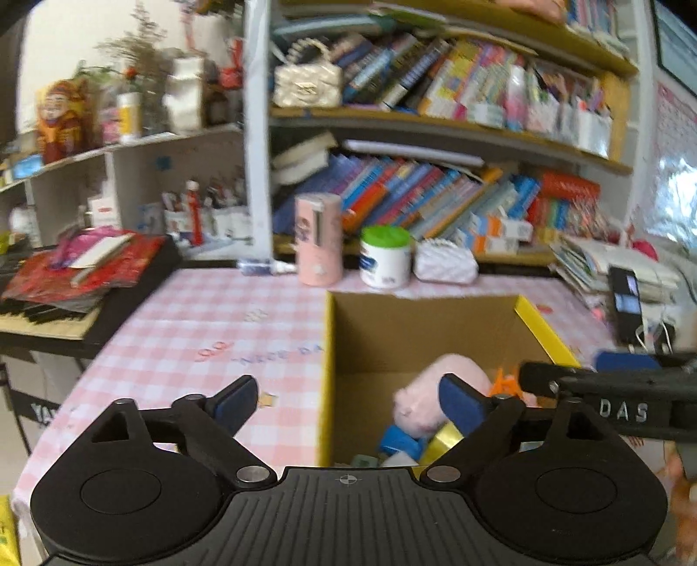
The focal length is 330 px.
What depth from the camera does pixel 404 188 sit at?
684 millimetres

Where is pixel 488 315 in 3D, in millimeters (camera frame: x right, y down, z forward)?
(169, 17, 372)

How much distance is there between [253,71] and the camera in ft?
1.548

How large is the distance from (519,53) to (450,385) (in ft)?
2.603

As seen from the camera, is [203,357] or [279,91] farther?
[279,91]

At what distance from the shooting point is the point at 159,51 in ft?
1.714

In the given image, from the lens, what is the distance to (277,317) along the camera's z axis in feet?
1.695

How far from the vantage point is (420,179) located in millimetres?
674

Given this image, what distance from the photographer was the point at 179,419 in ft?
0.260

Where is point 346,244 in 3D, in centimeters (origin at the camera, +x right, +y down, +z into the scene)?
(-0.9, -12.1, 69.0)

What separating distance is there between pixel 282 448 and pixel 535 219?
771 millimetres

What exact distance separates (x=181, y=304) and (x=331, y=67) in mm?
518

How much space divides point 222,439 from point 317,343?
1.283 ft

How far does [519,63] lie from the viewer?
20.41 inches

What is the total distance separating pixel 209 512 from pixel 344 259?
0.658 meters

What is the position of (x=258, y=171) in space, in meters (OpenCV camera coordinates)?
(-0.175, -0.248, 0.574)

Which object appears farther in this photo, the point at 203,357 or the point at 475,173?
the point at 475,173

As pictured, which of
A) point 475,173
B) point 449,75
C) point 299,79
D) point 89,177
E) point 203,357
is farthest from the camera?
point 89,177

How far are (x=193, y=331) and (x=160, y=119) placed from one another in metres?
0.564

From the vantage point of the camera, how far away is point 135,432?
0.221 ft

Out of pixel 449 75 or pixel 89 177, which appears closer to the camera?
pixel 449 75

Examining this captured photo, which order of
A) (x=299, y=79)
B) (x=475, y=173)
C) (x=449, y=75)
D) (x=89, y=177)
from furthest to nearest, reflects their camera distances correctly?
(x=89, y=177) > (x=475, y=173) > (x=449, y=75) > (x=299, y=79)

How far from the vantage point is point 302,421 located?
1.105 feet
